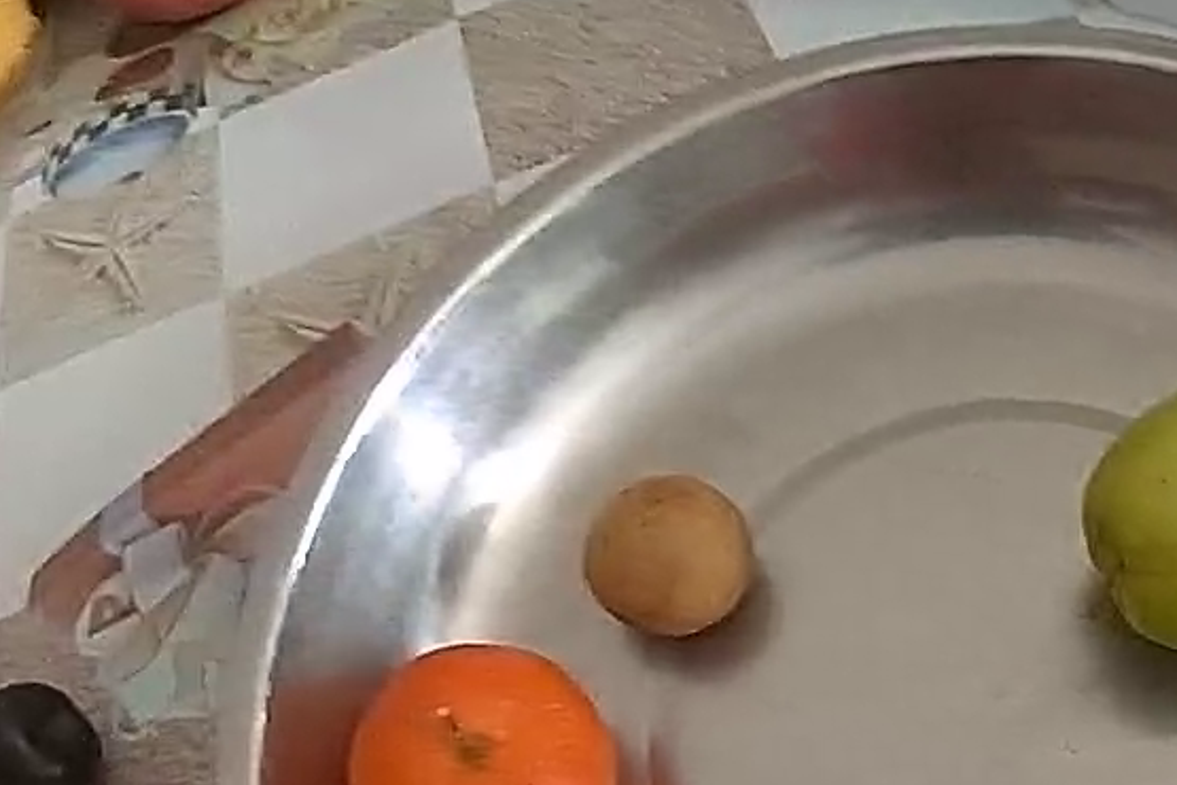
Viewing this image upside down (turned, not mirrored), which side of the small brown fruit at (671, 563) is the orange at (482, 764) on, left or right?
A) left B) right
Answer: B)
To decrease the gap between the orange at (482, 764) and the small brown fruit at (671, 563) by moving only the orange at (482, 764), do I sweep it right or left in the image?
A) right B) left
Answer: A)
